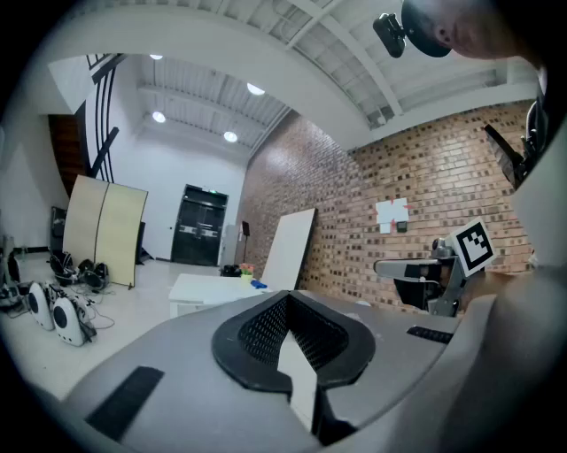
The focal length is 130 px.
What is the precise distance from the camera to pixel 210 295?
0.80 metres

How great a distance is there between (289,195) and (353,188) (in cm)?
137.5

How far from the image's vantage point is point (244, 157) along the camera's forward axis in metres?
6.29

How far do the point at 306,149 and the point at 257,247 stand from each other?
8.380 feet

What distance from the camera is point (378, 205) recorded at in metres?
1.20

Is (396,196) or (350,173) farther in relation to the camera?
(350,173)

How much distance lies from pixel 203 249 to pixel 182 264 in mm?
1076

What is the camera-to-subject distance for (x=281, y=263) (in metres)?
1.98

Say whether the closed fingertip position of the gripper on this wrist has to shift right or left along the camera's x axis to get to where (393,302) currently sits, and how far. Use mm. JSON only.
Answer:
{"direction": "right", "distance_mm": 931}

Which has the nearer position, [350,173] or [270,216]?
[350,173]

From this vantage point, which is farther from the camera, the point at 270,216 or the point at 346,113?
the point at 270,216

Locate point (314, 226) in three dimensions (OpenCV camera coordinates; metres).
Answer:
(0.399, 0.005, 1.892)

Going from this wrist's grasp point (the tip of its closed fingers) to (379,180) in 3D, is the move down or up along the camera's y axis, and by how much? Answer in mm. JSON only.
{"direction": "up", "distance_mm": 539}

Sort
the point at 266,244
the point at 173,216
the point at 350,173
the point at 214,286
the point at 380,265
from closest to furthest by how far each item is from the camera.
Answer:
the point at 380,265, the point at 214,286, the point at 350,173, the point at 266,244, the point at 173,216

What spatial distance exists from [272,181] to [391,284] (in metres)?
3.23

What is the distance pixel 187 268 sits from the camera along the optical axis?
13.474 ft

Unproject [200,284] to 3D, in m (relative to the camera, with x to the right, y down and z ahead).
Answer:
(-0.735, 0.502, 0.972)

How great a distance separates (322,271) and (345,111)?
1.84m

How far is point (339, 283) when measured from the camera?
54.91 inches

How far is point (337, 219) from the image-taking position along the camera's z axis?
1593mm

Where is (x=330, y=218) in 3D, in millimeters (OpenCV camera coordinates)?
(566, -99, 1684)

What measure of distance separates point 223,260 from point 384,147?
17.859ft

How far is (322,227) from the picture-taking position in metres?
1.78

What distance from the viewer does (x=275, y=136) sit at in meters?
4.05

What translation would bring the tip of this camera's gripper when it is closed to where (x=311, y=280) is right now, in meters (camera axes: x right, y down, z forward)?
(0.325, 0.694, 1.636)

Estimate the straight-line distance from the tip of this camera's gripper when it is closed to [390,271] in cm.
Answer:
17.9

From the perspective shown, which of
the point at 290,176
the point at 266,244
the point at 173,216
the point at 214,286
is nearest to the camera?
the point at 214,286
